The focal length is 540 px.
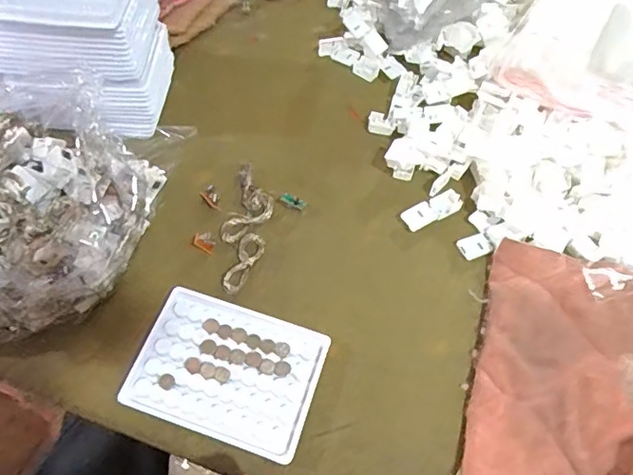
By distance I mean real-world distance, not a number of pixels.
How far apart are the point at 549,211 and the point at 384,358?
194 mm

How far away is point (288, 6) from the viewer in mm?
643

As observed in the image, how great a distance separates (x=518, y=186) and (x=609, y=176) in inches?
3.24

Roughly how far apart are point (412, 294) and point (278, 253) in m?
0.117

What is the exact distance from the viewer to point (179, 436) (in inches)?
15.24

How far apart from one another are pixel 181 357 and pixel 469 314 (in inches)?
8.95

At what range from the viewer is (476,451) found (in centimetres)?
38.0

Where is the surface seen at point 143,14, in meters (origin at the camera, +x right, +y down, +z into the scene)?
(-0.155, -0.200, 0.478)

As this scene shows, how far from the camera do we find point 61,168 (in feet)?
1.255

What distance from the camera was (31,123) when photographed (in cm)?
40.4

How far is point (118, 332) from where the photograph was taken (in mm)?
423

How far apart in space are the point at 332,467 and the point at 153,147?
31.1 cm

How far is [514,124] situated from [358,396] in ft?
0.946

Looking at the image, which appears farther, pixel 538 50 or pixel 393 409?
pixel 538 50

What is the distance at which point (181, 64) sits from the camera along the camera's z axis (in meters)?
0.581

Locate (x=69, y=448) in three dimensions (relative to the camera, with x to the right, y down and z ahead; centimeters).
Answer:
(-24.8, 21.2, 55.0)

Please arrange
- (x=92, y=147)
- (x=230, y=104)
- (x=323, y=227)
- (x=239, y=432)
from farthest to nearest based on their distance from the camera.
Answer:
(x=230, y=104) → (x=323, y=227) → (x=92, y=147) → (x=239, y=432)

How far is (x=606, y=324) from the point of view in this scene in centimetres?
42.9

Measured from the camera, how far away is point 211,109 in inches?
21.45

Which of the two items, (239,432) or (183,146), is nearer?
(239,432)

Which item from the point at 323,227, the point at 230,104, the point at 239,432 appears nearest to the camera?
the point at 239,432

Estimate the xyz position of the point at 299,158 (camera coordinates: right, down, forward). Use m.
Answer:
(-0.016, -0.076, 0.521)

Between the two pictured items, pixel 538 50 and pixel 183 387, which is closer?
pixel 183 387
